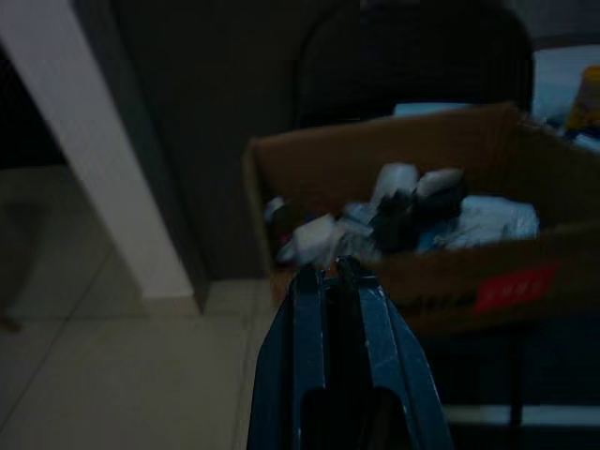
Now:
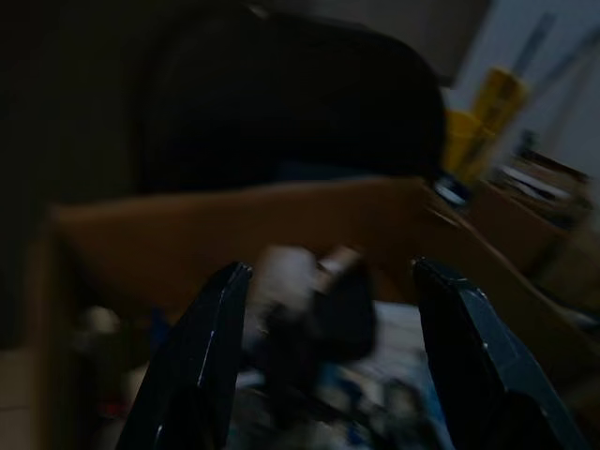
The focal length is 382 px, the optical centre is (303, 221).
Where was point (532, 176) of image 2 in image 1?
out of view
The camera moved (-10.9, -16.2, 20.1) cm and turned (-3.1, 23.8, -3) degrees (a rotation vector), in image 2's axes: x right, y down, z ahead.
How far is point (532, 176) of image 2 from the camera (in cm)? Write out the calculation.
Match in image 1: out of view, so can't triangulate
Estimated depth ≈ 108.9 cm
